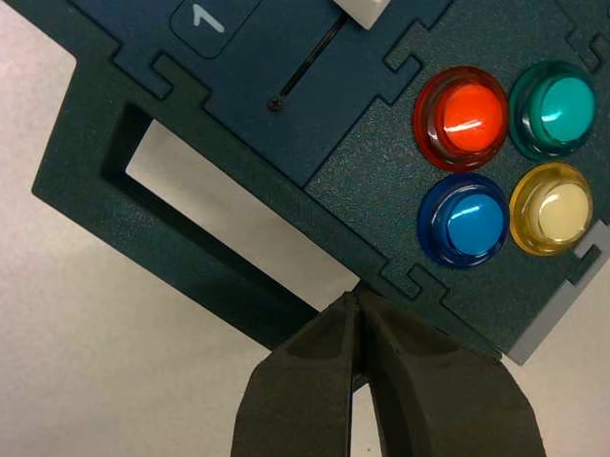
Would lifting the red round button near x=459, y=114 straight up in the picture leave it on the right side of the image?
Yes.
Starting from the centre of the picture, which direction leads away from the green knob near x=552, y=96, left or right?
Left.
Looking from the camera, where would a wedge on the red round button near x=459, y=114 stop it from drifting sideways into the green knob near x=552, y=96, left or right?
Right.
